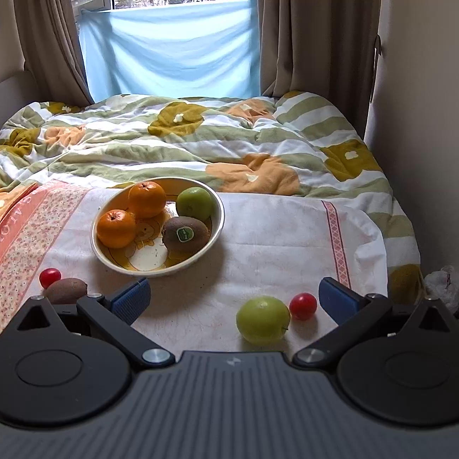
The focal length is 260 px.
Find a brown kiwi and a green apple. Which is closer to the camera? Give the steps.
Brown kiwi: pixel (184, 234), depth ≈ 32.8 cm
Green apple: pixel (263, 319), depth ≈ 24.2 cm
Depths: 24.2 < 32.8
Answer: green apple
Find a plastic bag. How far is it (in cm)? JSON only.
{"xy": [443, 284], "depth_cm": 56.4}
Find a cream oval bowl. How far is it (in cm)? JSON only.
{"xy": [149, 254], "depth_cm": 35.4}
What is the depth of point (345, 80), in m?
1.156
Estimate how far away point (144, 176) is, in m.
0.809
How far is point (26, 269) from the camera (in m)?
0.329
